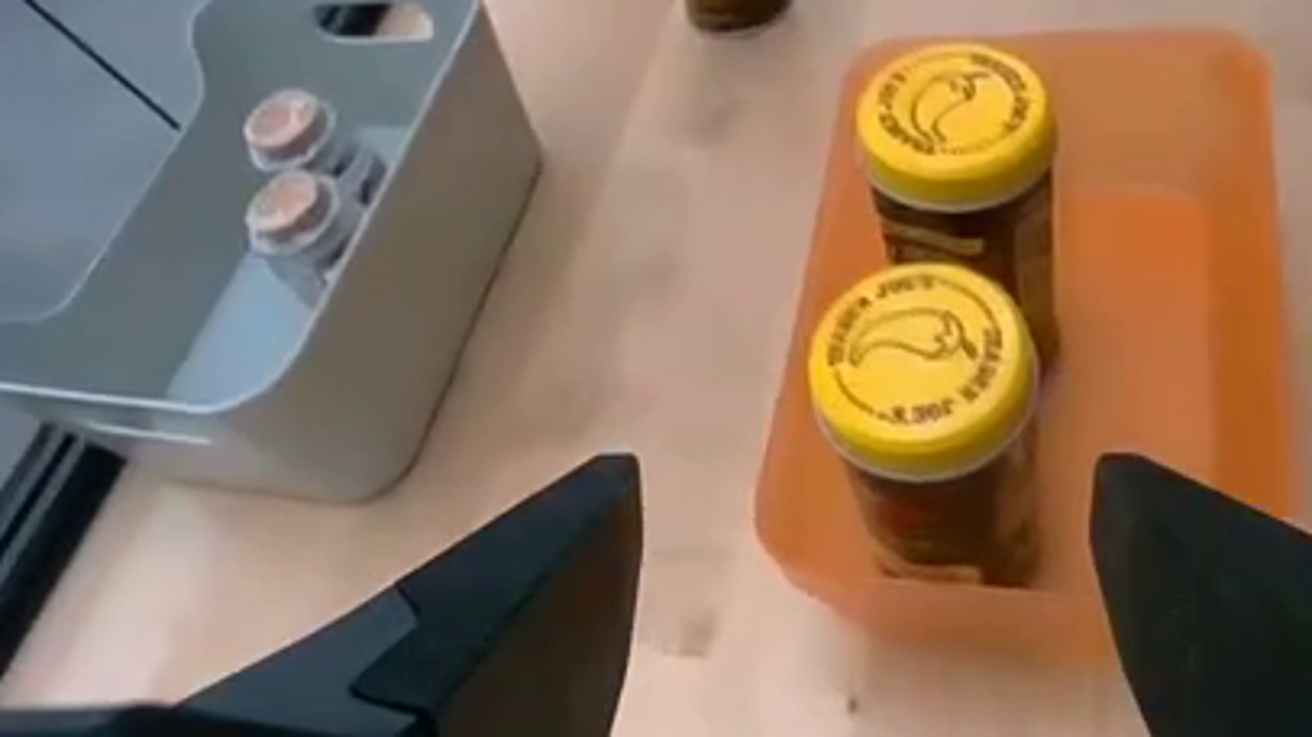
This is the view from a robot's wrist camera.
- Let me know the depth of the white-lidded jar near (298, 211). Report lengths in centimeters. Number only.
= 37
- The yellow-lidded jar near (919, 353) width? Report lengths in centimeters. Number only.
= 4
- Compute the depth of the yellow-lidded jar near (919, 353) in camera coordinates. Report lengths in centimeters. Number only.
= 23
